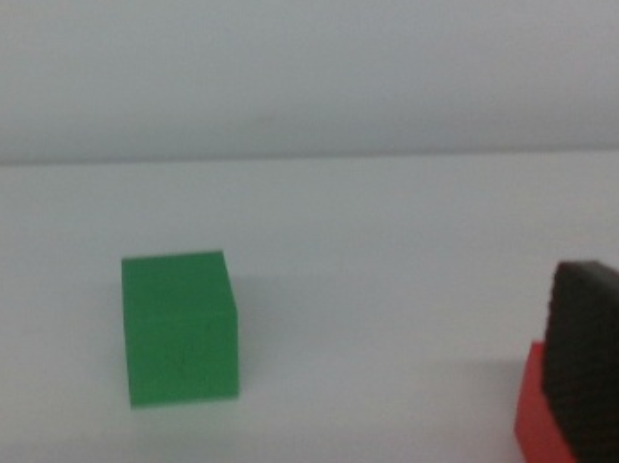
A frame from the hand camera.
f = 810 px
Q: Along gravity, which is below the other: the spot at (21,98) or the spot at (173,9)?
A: the spot at (21,98)
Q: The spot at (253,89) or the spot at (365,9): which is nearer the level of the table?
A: the spot at (253,89)
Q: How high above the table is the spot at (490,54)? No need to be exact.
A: ~57 mm
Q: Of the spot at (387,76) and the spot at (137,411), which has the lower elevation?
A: the spot at (137,411)
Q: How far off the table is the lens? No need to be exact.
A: ~259 mm
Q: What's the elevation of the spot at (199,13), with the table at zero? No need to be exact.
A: ~94 mm
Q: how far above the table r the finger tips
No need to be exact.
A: ~183 mm
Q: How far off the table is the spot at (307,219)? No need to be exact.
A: ~0 mm
